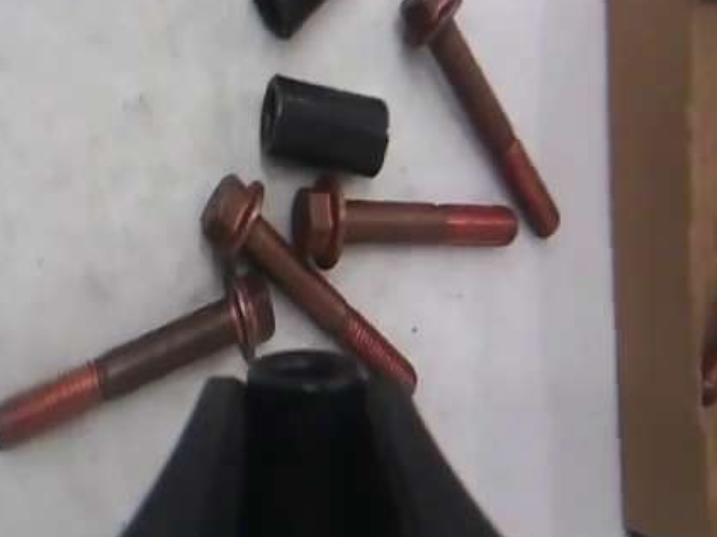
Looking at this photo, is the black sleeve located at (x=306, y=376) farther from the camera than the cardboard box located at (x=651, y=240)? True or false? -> false
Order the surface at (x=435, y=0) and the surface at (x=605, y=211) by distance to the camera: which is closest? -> the surface at (x=435, y=0)
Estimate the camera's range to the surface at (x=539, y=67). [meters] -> about 0.233 meters
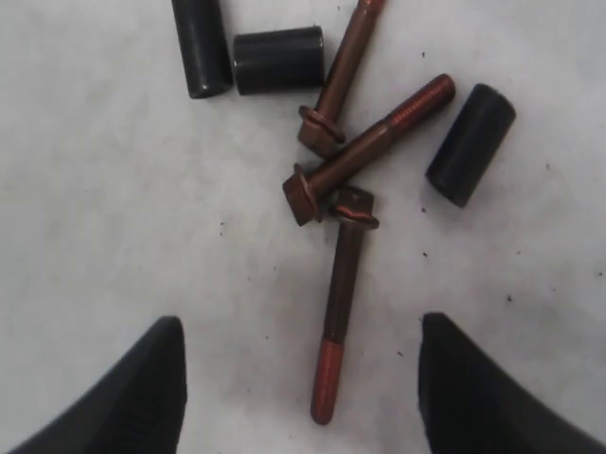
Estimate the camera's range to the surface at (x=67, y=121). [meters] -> about 0.156 meters
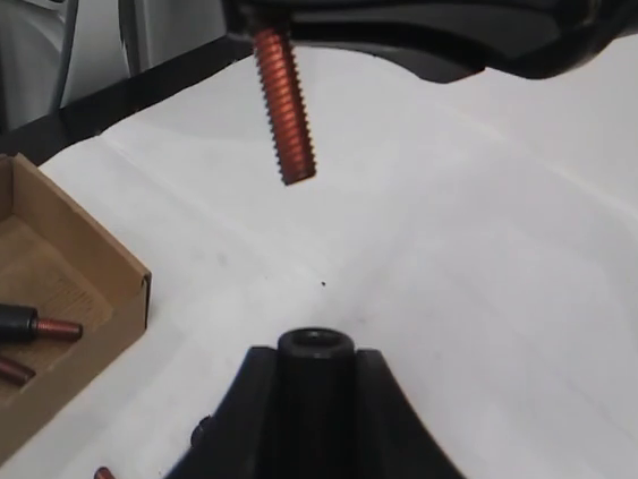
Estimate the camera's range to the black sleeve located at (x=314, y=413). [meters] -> about 0.103 meters
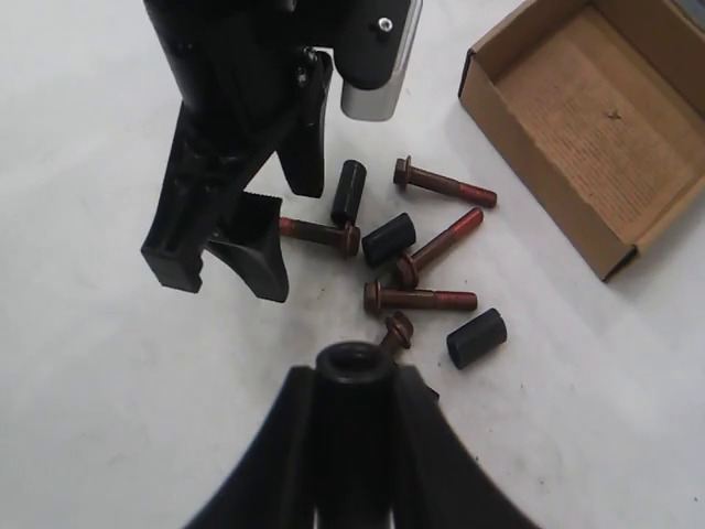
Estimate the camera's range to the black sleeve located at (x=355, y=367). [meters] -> about 0.110 meters
